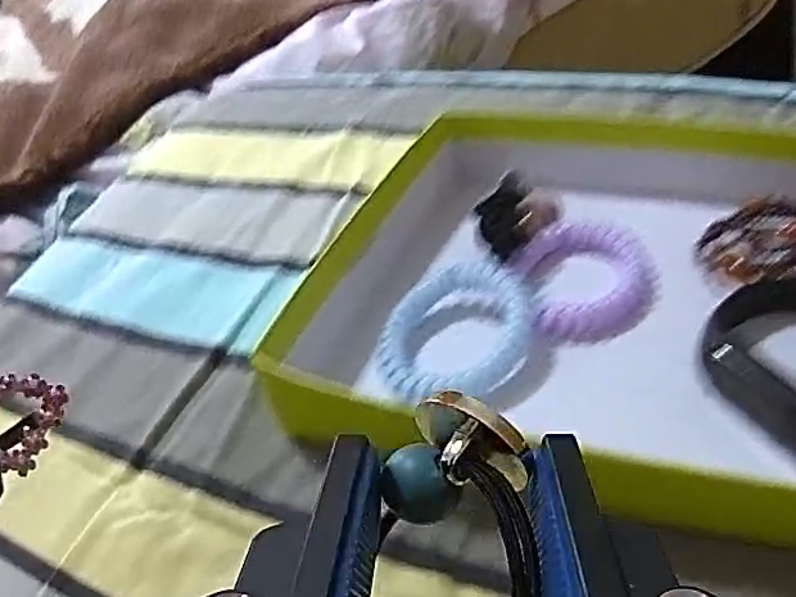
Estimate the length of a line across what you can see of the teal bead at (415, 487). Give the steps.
Actual size: about 1.3 cm
Edges: (396, 449), (433, 521)
Size in the image = sqrt((433 - 396)^2 + (521 - 449)^2) = 81 px
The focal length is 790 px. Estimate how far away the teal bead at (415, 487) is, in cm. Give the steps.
Distance from the camera = focal length * actual size / size in the image = 790 * 1.3 / 81 = 12.7 cm
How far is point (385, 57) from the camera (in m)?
0.640
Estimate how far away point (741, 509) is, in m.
0.176
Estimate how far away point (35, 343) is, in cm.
31.1
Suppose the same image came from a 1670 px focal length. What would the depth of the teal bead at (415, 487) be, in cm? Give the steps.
Distance from the camera = focal length * actual size / size in the image = 1670 * 1.3 / 81 = 26.8 cm
